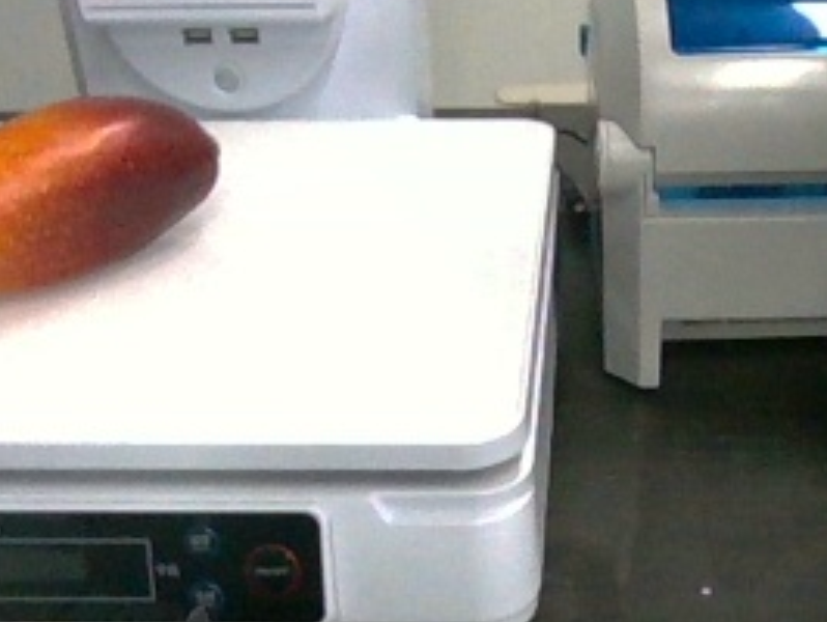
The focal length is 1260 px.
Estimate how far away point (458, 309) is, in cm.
43.3
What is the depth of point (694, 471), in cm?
50.4
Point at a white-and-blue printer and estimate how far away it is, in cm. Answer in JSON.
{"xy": [800, 82], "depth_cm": 49.0}
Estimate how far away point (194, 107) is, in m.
0.670
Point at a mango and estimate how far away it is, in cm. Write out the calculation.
Position in the image: (76, 185)
Opposite edges: (11, 118), (79, 276)
Apparent size = √((79 - 11)² + (276 - 118)²) = 172 px
Physical size ≈ 5.8 cm
Depth = focal length × physical size / apparent size = 1260 × 5.8 / 172 = 42.5 cm
